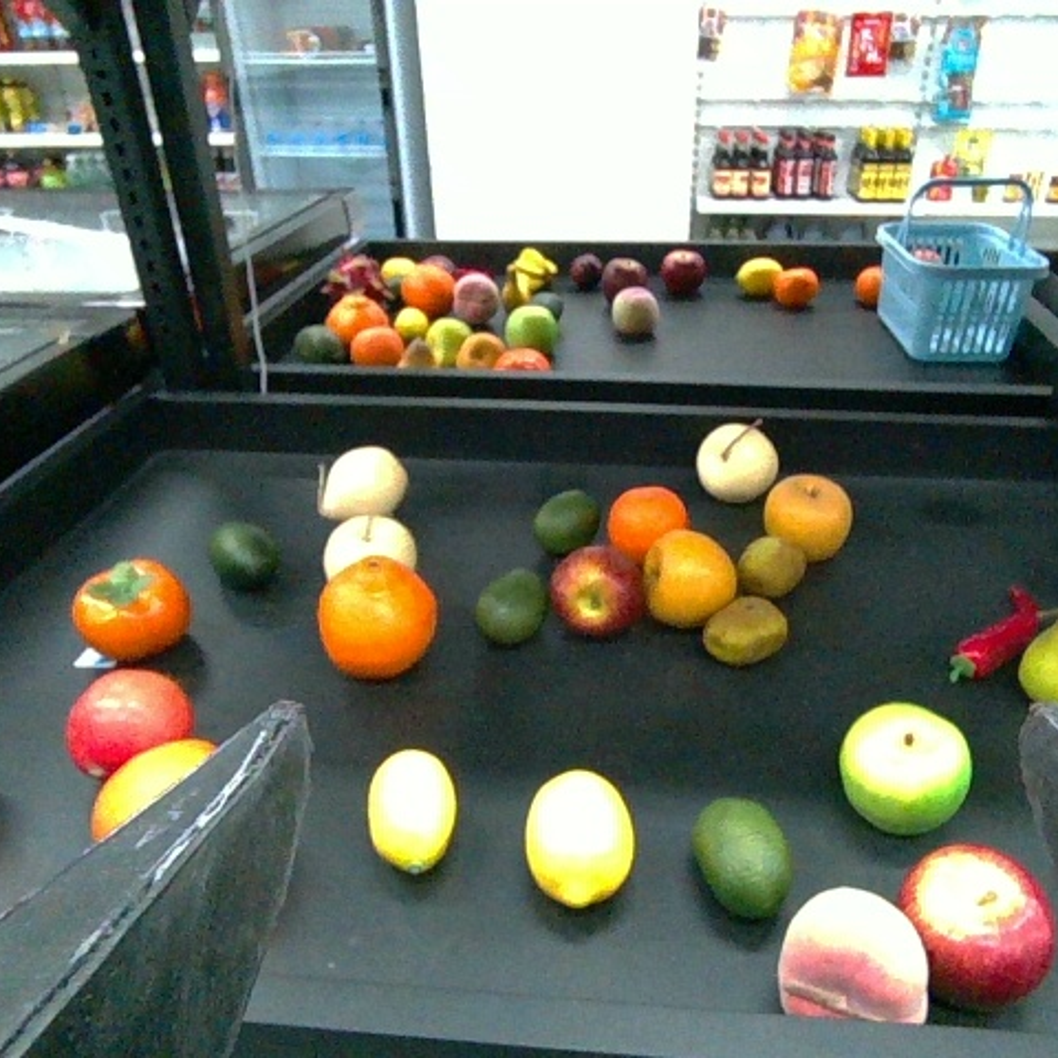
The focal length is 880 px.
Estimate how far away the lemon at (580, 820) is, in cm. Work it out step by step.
Actual size ≈ 8.3 cm
Endpoints: (580, 770), (580, 909)
Size in pixels = 909 - 770 = 139 px
Distance from the camera = focal length × actual size / size in pixels = 880 × 8.3 / 139 = 52.5 cm
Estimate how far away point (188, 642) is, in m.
0.764
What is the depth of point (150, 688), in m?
0.623
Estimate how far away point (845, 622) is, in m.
0.794
